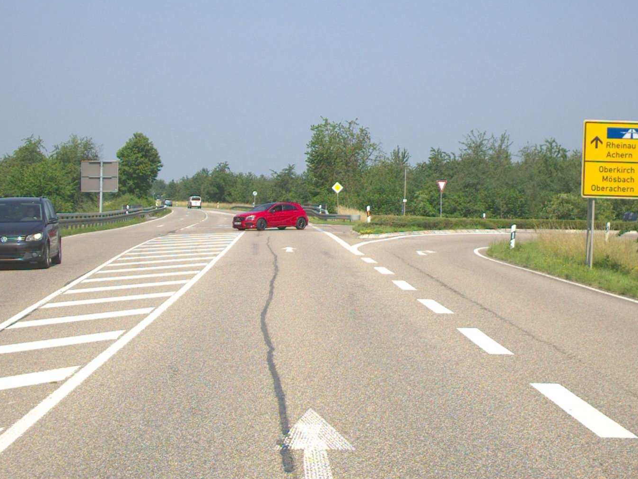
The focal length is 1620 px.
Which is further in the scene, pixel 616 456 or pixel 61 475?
pixel 616 456

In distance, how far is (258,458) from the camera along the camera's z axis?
10.0m

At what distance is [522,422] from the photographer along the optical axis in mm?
11955

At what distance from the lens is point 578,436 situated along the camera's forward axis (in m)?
11.2

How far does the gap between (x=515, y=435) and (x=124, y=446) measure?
107 inches

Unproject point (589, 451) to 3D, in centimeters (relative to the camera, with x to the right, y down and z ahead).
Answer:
(177, 137, 1062)

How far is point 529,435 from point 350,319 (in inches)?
439

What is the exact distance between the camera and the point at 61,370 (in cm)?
1509

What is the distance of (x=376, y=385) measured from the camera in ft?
46.5

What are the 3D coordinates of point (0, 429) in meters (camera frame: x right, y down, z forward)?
(-2.20, 1.30, 11.20)

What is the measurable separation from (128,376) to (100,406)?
2.16 metres

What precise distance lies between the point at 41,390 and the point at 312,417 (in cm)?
273

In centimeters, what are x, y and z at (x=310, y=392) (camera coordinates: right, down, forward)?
(-8, 127, 1354)

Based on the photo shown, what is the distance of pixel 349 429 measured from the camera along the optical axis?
1134 centimetres

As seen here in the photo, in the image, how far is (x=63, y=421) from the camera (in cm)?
1162

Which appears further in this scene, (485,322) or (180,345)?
(485,322)

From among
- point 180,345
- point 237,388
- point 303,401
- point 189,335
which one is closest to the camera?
point 303,401

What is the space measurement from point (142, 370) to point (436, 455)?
5433mm

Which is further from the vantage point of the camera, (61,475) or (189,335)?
(189,335)

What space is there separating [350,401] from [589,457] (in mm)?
3106

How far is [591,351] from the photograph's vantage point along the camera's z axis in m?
18.4

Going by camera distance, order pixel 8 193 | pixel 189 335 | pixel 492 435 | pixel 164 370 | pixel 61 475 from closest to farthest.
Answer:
pixel 61 475, pixel 492 435, pixel 164 370, pixel 189 335, pixel 8 193

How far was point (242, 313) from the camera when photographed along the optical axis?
23.4 m
